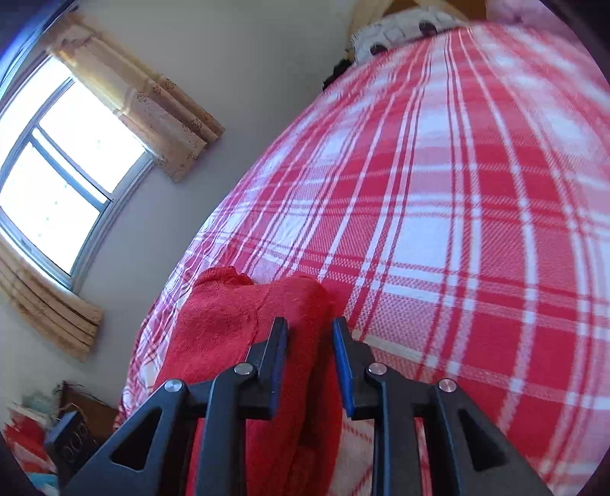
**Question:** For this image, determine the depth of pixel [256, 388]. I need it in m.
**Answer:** Pixel [256, 388] sits about 0.072m away.

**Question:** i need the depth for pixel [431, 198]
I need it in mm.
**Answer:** The camera is 170mm from pixel [431, 198].

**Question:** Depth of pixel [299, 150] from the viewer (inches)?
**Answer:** That's 16.0in.

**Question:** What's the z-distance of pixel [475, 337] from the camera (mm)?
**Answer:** 100mm or so.

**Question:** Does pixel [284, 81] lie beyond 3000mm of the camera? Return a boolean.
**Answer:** false

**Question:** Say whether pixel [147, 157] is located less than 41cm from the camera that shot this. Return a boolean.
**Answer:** false

